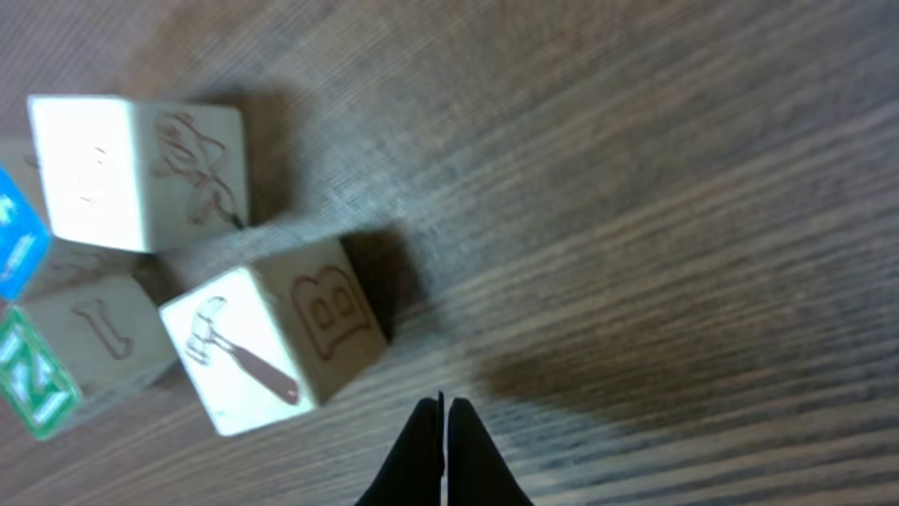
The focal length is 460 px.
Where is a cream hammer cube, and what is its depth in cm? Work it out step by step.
Pixel: (276, 336)
Opposite edges: (244, 265), (310, 410)
Size in pixels = √((310 - 244)² + (410 - 265)²) = 159 px
Actual size ≈ 3.0 cm
Depth = focal length · actual size / size in pixels = 460 · 3.0 / 159 = 8.7 cm
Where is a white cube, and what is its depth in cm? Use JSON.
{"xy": [86, 345], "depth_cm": 11.8}
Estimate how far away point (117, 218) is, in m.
0.092
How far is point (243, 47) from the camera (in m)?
0.107
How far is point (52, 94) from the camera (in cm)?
13.5
